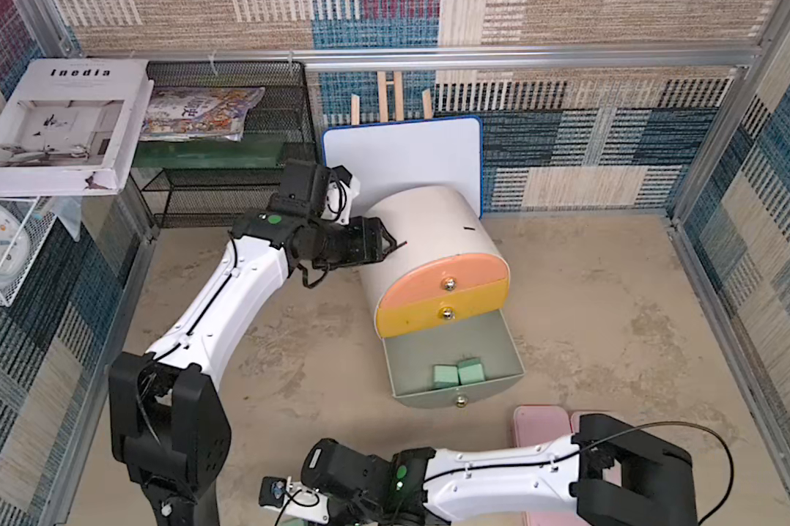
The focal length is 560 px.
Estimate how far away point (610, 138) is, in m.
1.14
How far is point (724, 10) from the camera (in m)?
0.92
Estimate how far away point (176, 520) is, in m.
0.56
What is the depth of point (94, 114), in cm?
78.3
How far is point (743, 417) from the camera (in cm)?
94.3
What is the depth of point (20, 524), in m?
0.84
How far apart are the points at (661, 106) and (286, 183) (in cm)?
78.2
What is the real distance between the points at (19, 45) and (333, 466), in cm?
80.1
